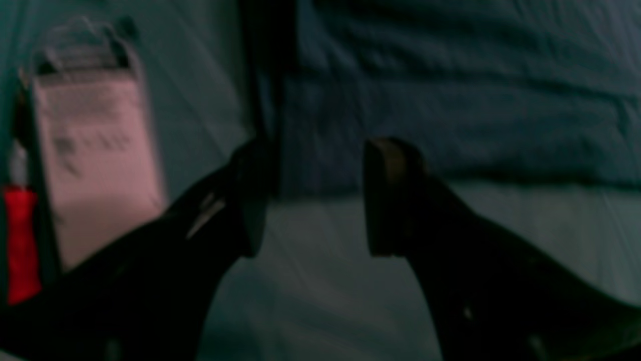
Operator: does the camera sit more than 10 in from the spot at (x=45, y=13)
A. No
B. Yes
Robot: A
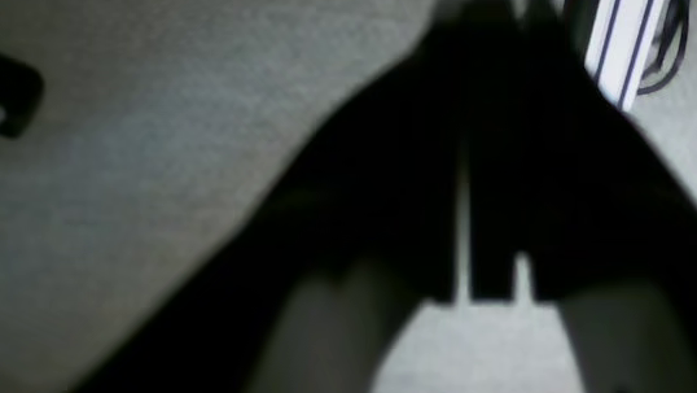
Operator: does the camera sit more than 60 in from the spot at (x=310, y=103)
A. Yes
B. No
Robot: B
